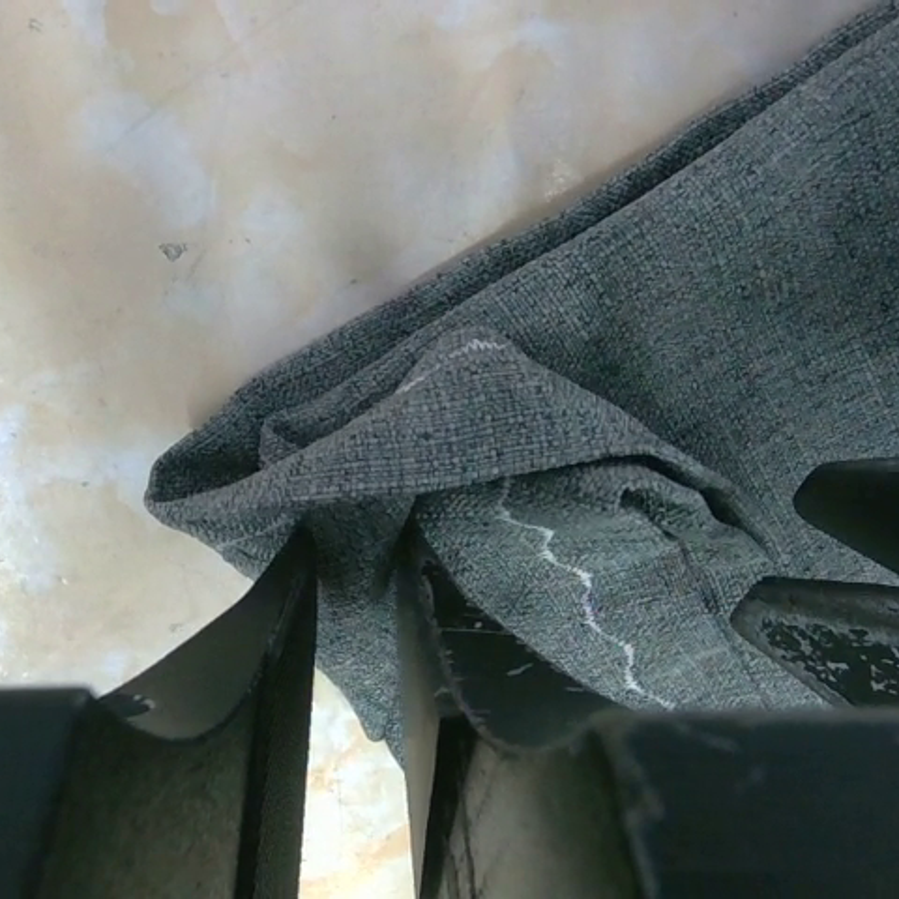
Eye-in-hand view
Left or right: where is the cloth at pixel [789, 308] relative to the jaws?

Right.

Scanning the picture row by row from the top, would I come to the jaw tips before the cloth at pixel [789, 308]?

No.

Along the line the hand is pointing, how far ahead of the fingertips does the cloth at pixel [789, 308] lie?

About 0.037 m.

